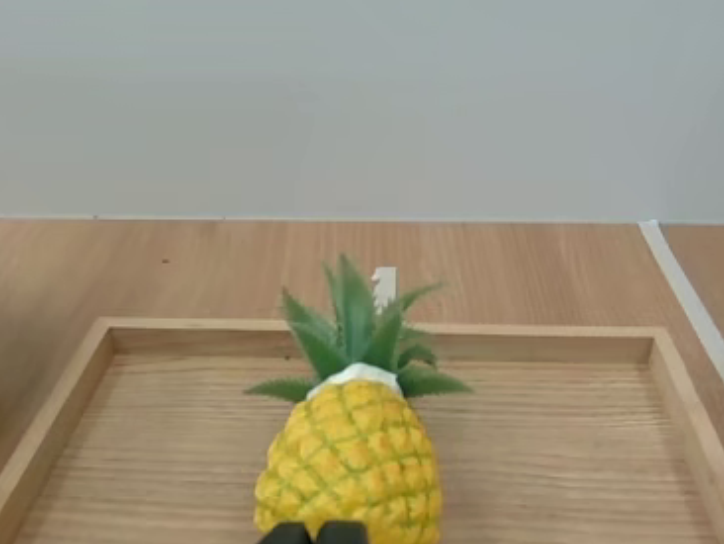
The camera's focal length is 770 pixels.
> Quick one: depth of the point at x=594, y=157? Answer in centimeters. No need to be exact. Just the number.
47
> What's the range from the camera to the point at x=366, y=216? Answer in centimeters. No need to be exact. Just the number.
50
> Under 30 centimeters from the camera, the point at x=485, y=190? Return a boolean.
false
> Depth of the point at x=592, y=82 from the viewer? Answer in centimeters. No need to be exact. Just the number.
44
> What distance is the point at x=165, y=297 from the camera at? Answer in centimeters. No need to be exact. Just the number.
42
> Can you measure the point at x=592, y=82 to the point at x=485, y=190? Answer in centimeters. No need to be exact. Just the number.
9
